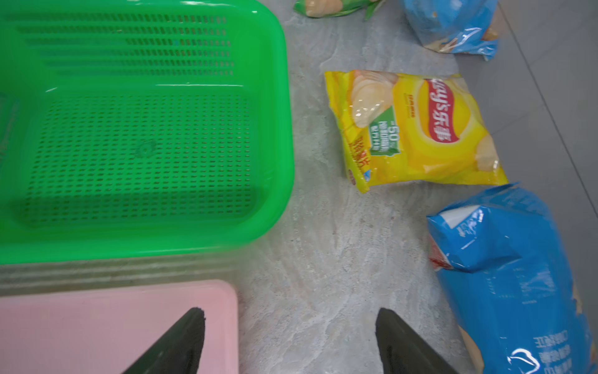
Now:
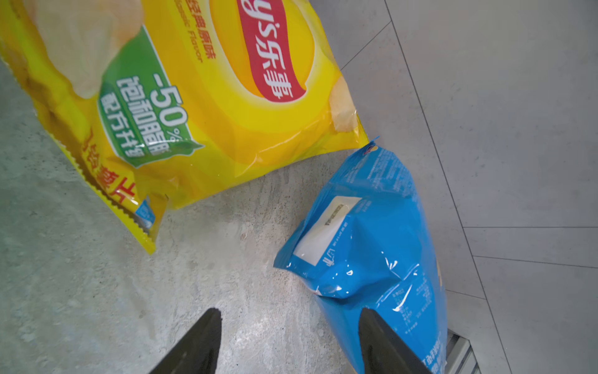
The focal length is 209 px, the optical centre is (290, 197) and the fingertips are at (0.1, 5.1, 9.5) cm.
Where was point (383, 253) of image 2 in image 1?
[508, 238]
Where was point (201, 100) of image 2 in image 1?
[404, 133]
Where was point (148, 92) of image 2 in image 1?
[387, 126]
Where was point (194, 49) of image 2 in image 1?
[407, 113]
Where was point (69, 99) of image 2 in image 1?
[352, 127]
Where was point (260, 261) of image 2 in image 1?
[400, 238]
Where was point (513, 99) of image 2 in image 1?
out of view
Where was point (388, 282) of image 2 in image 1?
[510, 258]
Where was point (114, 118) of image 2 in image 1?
[374, 134]
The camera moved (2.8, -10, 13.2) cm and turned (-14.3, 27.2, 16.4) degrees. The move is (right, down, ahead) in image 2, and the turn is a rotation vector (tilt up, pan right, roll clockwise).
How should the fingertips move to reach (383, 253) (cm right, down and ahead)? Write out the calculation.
Same point in image 1: (508, 238)
Lens distortion: small
Without the rotation = (508, 238) rotated by (14.3, -27.2, -16.4) degrees = (360, 146)
Shift in y = 146 - 253 = -107 px
Pixels from centre = 146 - 197 = -51 px
Depth = (focal length * move down - pixels from centre * move ahead) / shift = (209 * (-10) - (-51) * 13.2) / (-107) = (-2090 - (-673.2)) / (-107) = -1416.8 / (-107) = 13.2 cm
Right of the camera ≈ 5.9 cm
Down from the camera ≈ 3.3 cm
From the fingertips = (right, down, depth) - fingertips = (5.9, 3.3, 13.2) - (0.1, 5.1, 9.5) = (5.8, -1.8, 3.7) cm
Between the fingers? no
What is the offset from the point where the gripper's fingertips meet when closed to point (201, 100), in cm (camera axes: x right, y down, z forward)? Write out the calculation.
Same point in image 1: (404, 133)
Lens distortion: small
Without the rotation = (404, 133) rotated by (14.3, -27.2, -16.4) degrees = (273, 64)
Shift in x = 273 - 201 = 72 px
Pixels from centre = 273 - 290 = -17 px
Depth = (focal length * move right - pixels from centre * move ahead) / shift = (209 * 2.8 - (-17) * 13.2) / 72 = (585.2 - (-224.4)) / 72 = 809.6 / 72 = 11.2 cm
Right of the camera ≈ -4.8 cm
Down from the camera ≈ -4.8 cm
From the fingertips = (right, down, depth) - fingertips = (-4.8, -4.8, 11.2) - (0.1, 5.1, 9.5) = (-4.9, -9.9, 1.7) cm
Between the fingers? no
